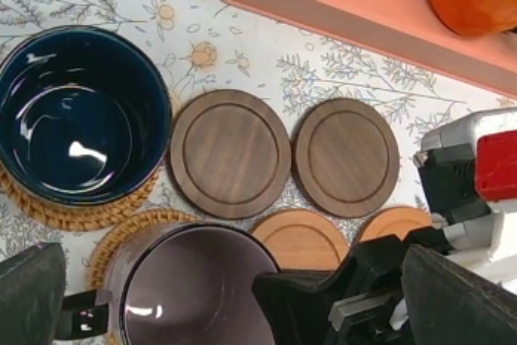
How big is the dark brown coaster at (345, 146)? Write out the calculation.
True size ≈ 8.8 cm
Opposite edges: (346, 98), (346, 217)
Apparent size = 217 - 98 = 119 px
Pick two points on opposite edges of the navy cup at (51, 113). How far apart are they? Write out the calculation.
True size ≈ 8.4 cm
Opposite edges: (21, 185), (88, 28)
Apparent size = √((88 - 21)² + (185 - 28)²) = 171 px
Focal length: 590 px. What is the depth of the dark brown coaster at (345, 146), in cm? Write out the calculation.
Depth = focal length × true size / apparent size = 590 × 8.8 / 119 = 43.6 cm
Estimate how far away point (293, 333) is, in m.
0.28
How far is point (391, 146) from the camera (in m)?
0.45
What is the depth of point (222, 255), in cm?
33.6
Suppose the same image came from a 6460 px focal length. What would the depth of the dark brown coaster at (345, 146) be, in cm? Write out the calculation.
Depth = focal length × true size / apparent size = 6460 × 8.8 / 119 = 477.7 cm
